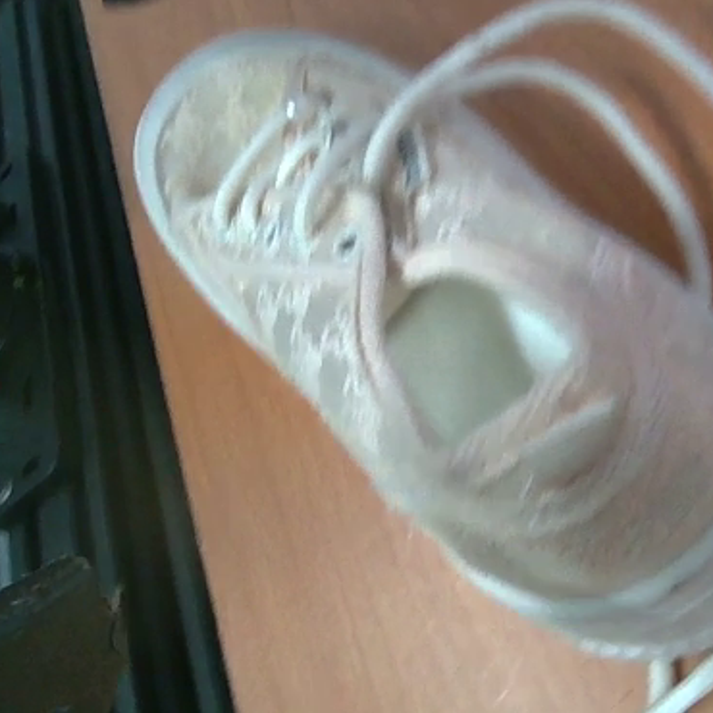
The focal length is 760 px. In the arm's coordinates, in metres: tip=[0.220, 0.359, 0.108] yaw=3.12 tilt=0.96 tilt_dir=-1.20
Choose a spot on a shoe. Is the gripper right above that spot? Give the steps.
Shoe: at (681, 490)
Where the gripper would land: (599, 620)
Error right in the picture ≈ 0.020 m
Error up in the picture ≈ 0.020 m
Picture right, in the arm's axes = (cos(yaw), sin(yaw)) = (cos(3.12), sin(3.12)) = (-1.000, 0.022)
Picture up, in the arm's axes = (-sin(yaw), cos(yaw)) = (-0.022, -1.000)
Move = error right × picture right + error up × picture up = 0.020 × (-1.000, 0.022) + 0.020 × (-0.022, -1.000) = (-0.020, -0.020) m
Goal = tip + move = (0.220, 0.359) + (-0.020, -0.020) = (0.200, 0.339) m
Distance to move = √((-0.020)² + (-0.020)²) = 0.028 m
Lined up (within 0.02 m)? 0.028 ≥ 0.02, so no
